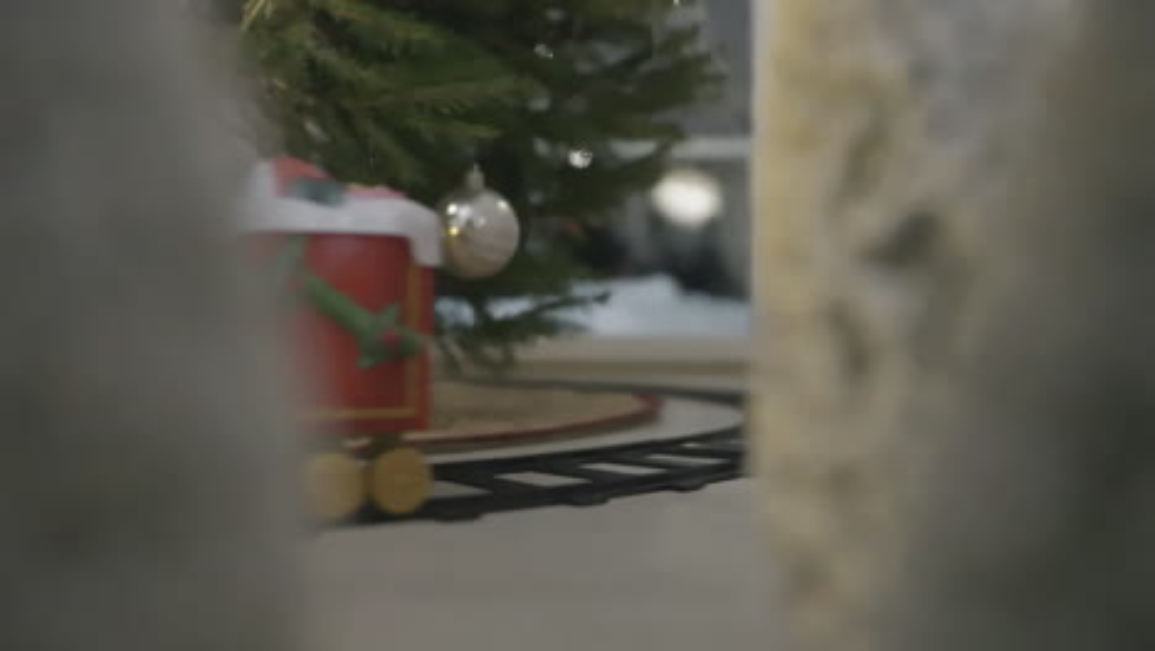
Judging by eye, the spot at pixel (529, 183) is one hundred forty-one centimetres from the camera.
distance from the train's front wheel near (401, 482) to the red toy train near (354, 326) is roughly nine centimetres
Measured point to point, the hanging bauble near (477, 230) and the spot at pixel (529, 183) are twenty-two centimetres apart.
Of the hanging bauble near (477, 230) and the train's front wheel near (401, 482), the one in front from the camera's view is the train's front wheel.
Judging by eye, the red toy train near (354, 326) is ninety-seven centimetres from the camera.
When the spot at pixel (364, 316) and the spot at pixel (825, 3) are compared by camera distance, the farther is the spot at pixel (364, 316).
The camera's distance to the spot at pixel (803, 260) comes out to sixty-one centimetres.
